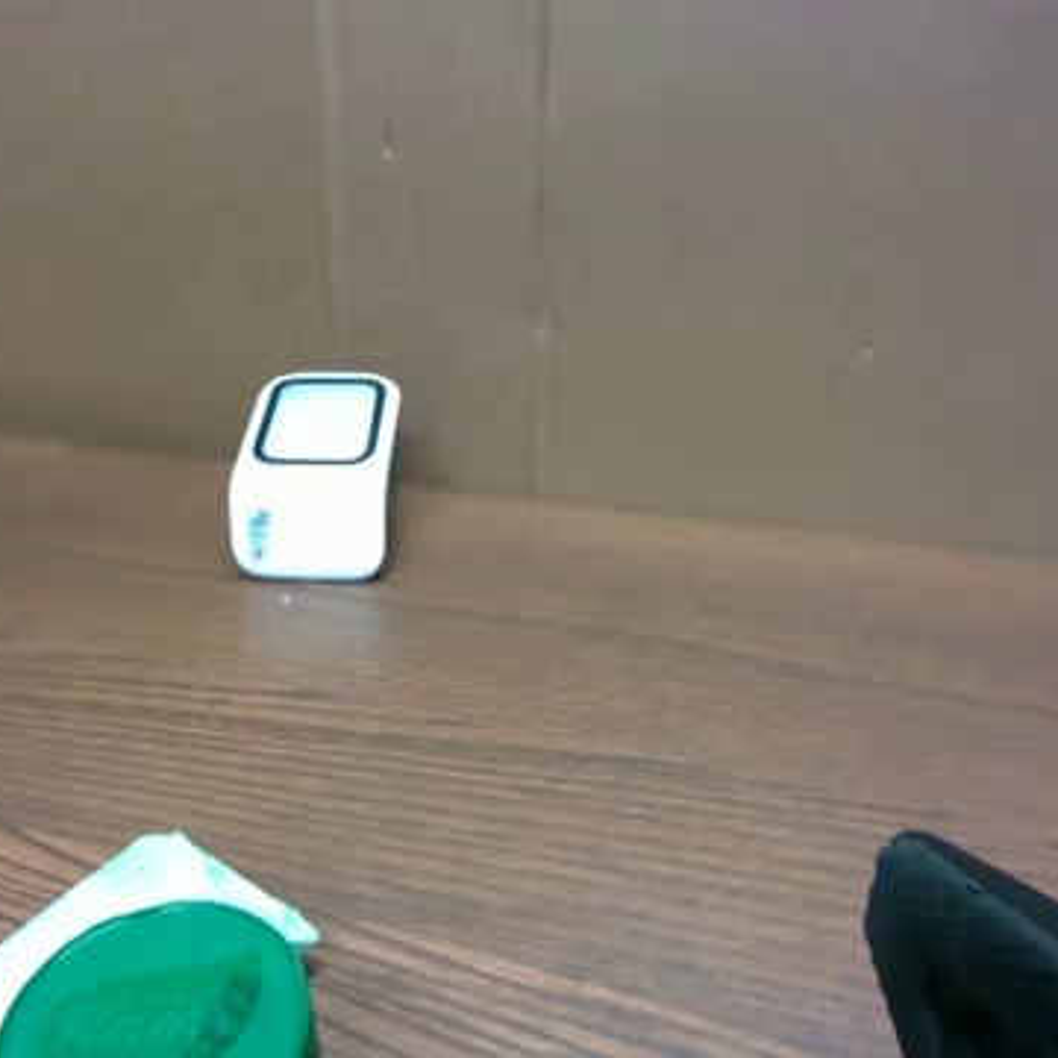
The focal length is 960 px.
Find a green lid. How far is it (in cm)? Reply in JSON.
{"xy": [174, 983], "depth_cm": 20.9}
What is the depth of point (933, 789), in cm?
37.7
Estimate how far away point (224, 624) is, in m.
0.51
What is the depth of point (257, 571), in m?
0.55
